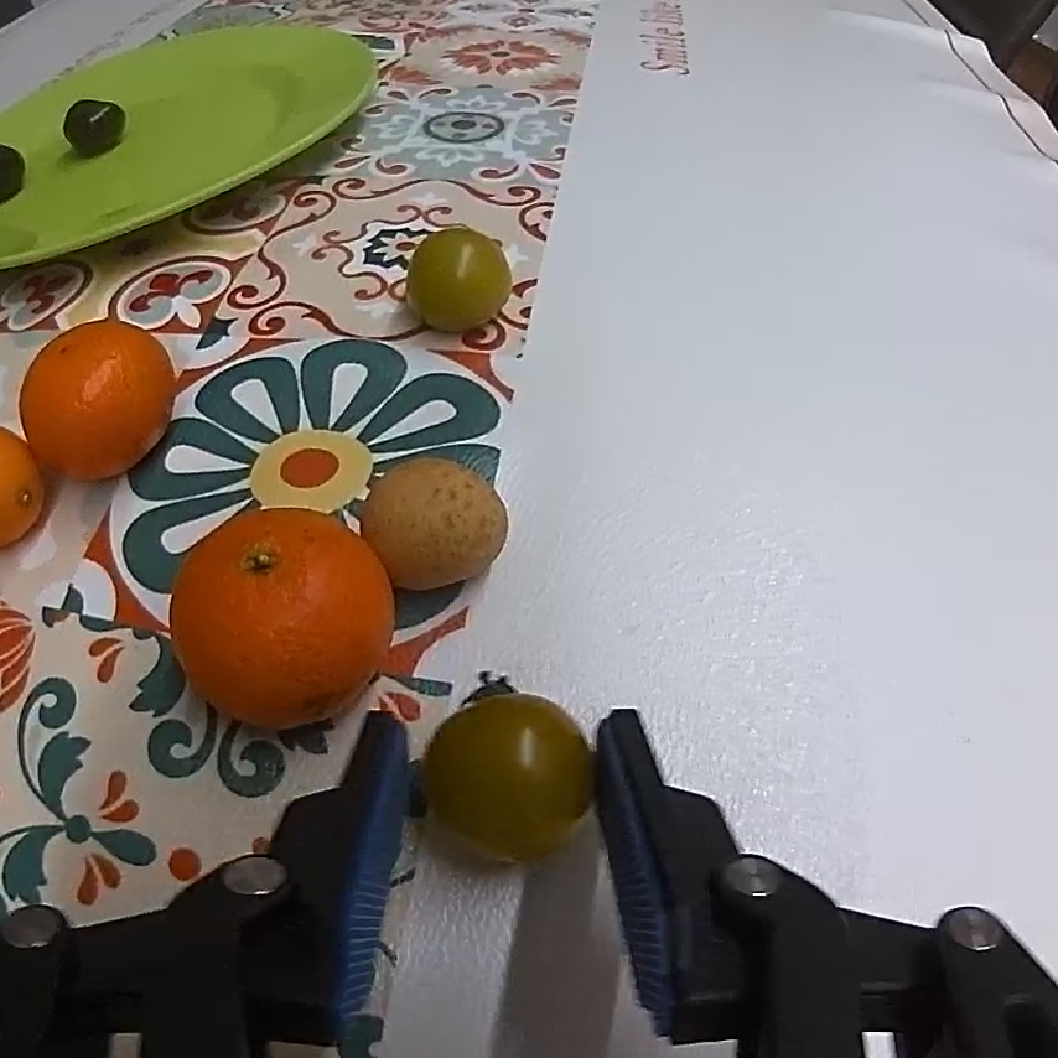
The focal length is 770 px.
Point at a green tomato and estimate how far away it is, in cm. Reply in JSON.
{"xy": [506, 771], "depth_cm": 11.0}
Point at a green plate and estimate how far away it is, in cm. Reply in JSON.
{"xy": [217, 105], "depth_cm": 29.1}
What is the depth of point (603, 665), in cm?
14.6
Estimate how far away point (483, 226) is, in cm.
23.2
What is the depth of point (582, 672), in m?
0.145
